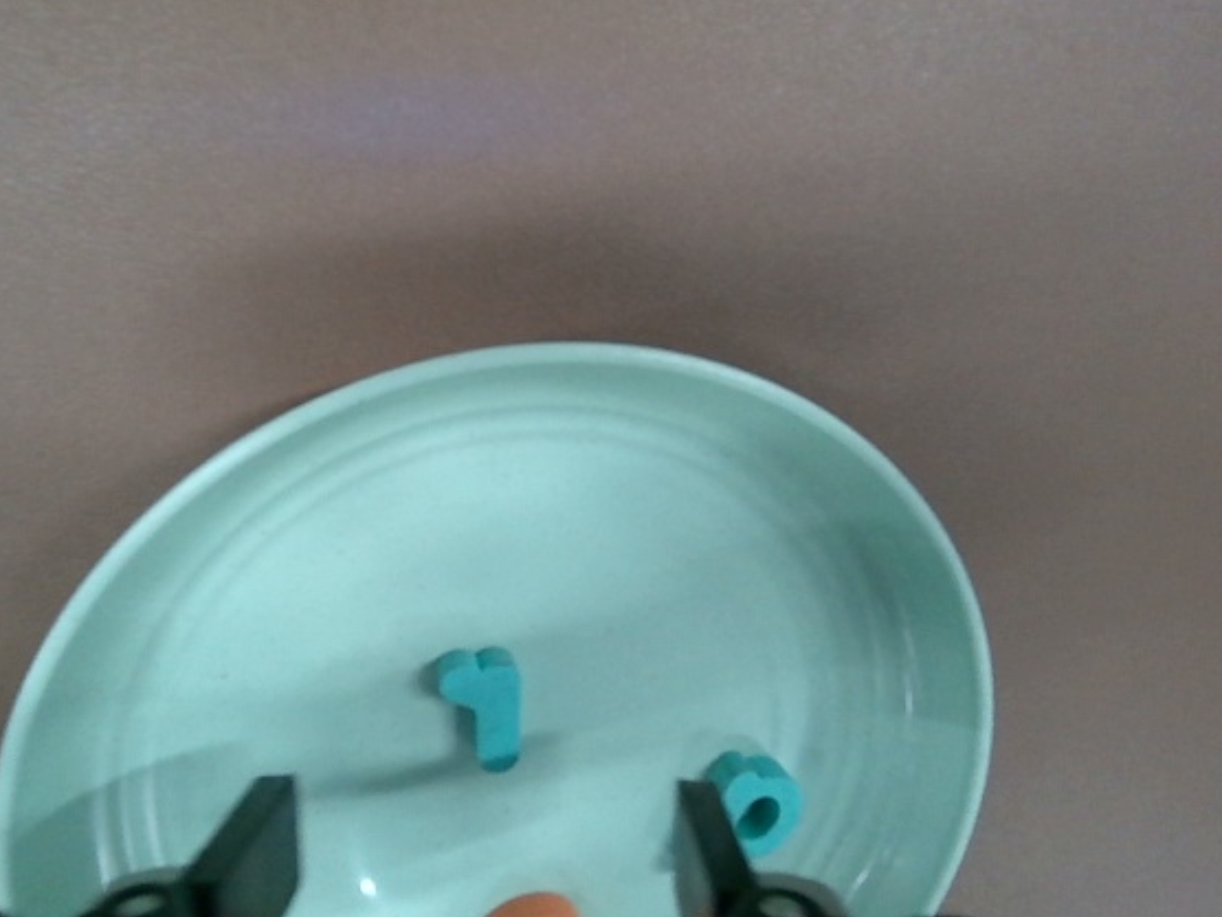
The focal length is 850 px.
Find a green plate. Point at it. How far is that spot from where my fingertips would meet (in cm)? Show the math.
Where the fingertips would meet: at (492, 817), depth ~ 16.4 cm
Green plate: at (609, 528), depth ~ 17.4 cm
Ahead = object depth - fingertip depth = 17.4 - 16.4 = 1.0 cm
Right of the fingertips ~ 2.3 cm
Down from the fingertips ~ -5.5 cm
Total distance = sqrt(ahead**2 + right**2 + down**2) = sqrt(1.0**2 + 2.3**2 + (-5.5)**2) = 6.0 cm
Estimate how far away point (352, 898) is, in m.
0.188
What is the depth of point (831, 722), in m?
0.198
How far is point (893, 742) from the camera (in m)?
0.197
